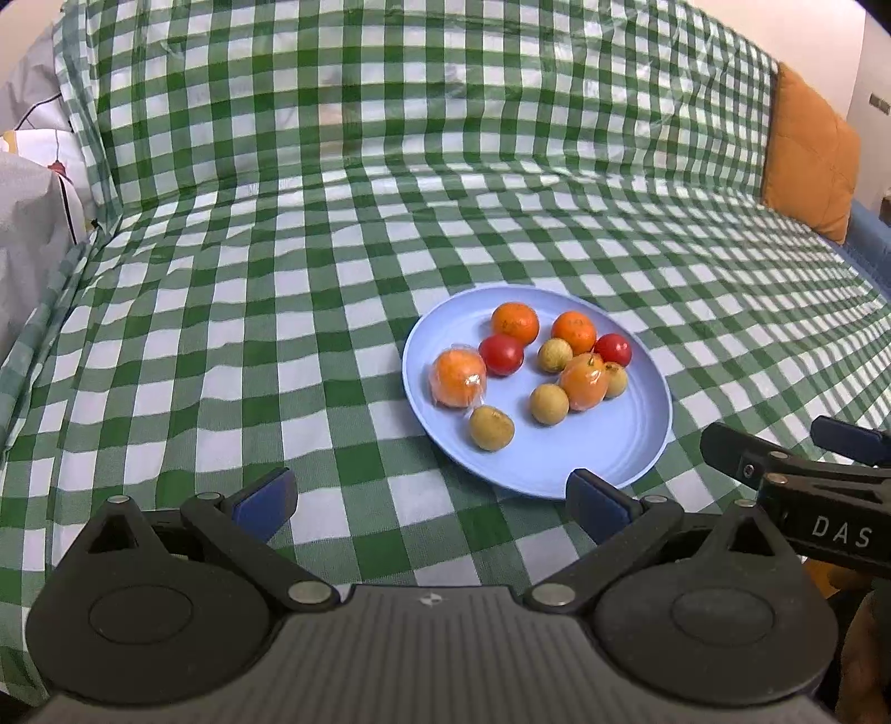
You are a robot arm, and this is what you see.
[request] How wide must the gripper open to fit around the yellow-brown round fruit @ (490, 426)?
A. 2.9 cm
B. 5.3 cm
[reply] A
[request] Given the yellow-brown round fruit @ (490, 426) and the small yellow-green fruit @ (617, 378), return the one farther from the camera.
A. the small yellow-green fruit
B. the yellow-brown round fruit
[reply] A
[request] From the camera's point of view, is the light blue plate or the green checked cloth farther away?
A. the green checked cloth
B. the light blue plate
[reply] A
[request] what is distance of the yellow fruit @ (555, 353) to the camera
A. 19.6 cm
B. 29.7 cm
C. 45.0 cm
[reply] B
